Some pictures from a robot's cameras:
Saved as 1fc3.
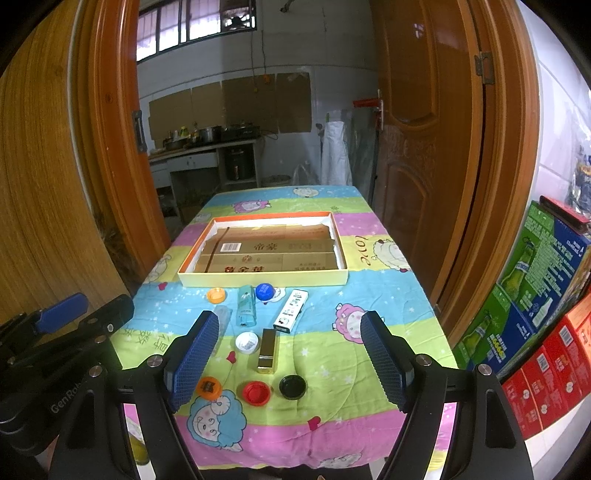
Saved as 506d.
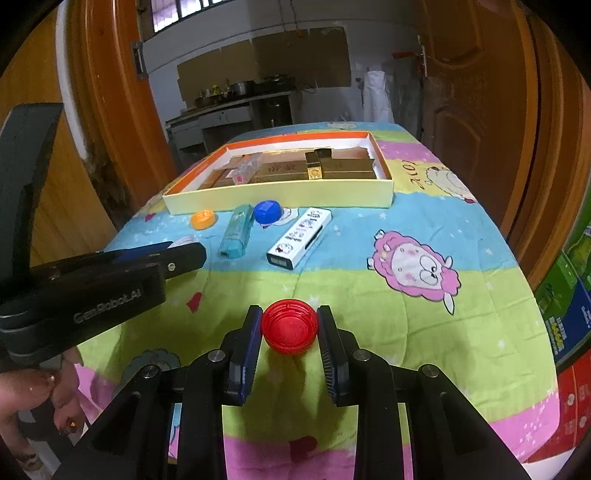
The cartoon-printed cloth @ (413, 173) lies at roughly 0.294 metres from the camera.
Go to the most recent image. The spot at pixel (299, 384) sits 0.116 metres from the camera.
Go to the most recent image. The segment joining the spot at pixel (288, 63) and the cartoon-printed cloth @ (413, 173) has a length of 2.161 metres.
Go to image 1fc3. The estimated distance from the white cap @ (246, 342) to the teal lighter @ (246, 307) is 0.067 metres.
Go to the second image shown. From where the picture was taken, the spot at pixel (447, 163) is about 0.753 metres away.
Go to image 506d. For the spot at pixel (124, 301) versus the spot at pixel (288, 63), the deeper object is the spot at pixel (288, 63).
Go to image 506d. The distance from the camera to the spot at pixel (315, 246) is 0.202 metres.
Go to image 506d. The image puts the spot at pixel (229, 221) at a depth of 0.244 metres.
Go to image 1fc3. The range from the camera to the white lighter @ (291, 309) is 0.329 metres.
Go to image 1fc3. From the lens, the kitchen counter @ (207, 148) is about 1.695 metres away.
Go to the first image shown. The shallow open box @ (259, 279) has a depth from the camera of 0.376 metres.
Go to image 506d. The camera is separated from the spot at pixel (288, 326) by 0.113 metres.
